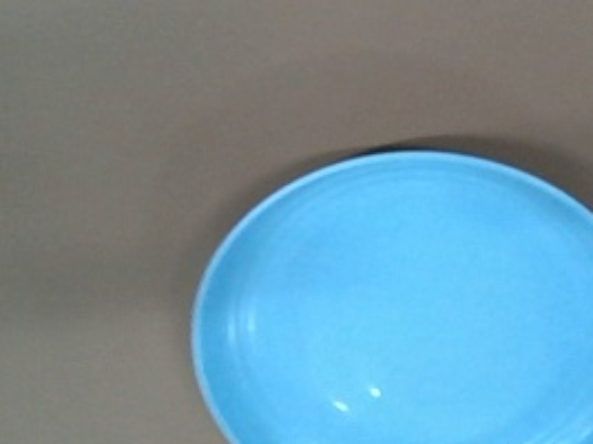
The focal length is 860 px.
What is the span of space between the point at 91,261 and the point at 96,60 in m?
0.095

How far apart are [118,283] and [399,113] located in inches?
6.01

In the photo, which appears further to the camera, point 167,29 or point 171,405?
point 171,405

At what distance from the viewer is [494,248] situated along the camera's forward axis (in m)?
0.353

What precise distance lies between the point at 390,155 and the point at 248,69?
0.219 feet

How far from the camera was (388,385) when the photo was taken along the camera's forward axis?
39.5cm

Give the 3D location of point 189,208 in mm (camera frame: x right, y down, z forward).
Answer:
(-45, -6, 375)

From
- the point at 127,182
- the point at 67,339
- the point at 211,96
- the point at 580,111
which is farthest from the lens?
the point at 67,339

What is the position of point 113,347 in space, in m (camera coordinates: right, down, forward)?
(-0.085, 0.060, 0.417)

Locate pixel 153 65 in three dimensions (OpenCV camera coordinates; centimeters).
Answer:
(-5.6, -6.2, 34.7)

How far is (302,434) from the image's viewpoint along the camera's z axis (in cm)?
41.2

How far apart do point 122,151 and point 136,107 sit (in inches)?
0.84

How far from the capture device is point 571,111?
12.83 inches

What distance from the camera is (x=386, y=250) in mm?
362

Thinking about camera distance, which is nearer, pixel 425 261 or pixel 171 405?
pixel 425 261

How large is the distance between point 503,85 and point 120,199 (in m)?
0.169

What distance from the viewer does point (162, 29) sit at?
33.9 cm

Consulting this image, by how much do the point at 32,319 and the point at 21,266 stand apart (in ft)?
0.095

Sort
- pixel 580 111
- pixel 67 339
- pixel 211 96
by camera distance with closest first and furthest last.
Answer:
pixel 580 111 < pixel 211 96 < pixel 67 339

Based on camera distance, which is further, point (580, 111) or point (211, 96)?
point (211, 96)

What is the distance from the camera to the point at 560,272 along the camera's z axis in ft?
1.154

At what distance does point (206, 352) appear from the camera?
15.24 inches

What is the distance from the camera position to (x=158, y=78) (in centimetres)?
34.9
